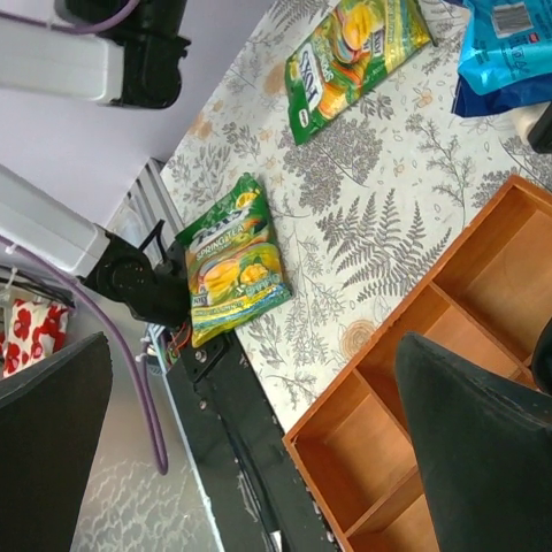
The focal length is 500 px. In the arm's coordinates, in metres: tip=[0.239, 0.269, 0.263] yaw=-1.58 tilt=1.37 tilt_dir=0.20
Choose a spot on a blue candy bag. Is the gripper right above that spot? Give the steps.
Blue candy bag: pixel (529, 37)
Where the gripper would land: (545, 420)
Error right in the image: about 0.062 m (as if seen from straight overhead; perspective puts the point's pixel left of the landing spot)
Error up in the image: about 0.219 m
Image right, in the arm's axes = (cos(yaw), sin(yaw)) = (cos(-1.58), sin(-1.58)) = (-0.009, -1.000)
Image up, in the arm's axes = (-sin(yaw), cos(yaw)) = (1.000, -0.009)
Move = error right * image right + error up * image up = 0.062 * (-0.009, -1.000) + 0.219 * (1.000, -0.009) = (0.218, -0.064) m
New position = tip + move = (0.239, 0.269) + (0.218, -0.064) = (0.457, 0.205) m
Distance to move = sqrt(0.218^2 + (-0.064)^2) = 0.227 m
Lined up (within 0.02 m)? 0.227 >= 0.02, so no
